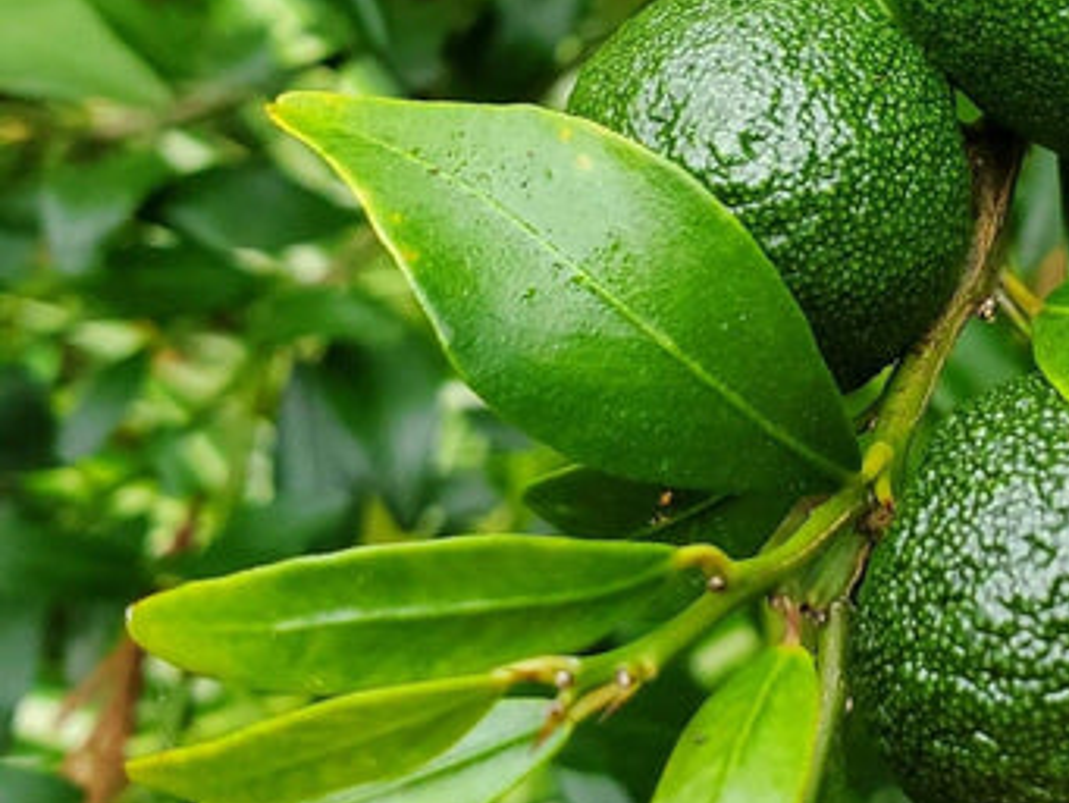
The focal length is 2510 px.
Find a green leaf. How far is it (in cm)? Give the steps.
Pixel: (587, 290)
Opposite edges: (293, 95), (844, 472)
Size in the image = sqrt((844 - 293)^2 + (472 - 95)^2) = 668 px
Real size: about 5.6 cm
Distance from the camera = focal length * real size / size in the image = 2510 * 5.6 / 668 = 21.0 cm
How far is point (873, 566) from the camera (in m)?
0.22
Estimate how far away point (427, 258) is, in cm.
20.5
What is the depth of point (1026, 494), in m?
0.22
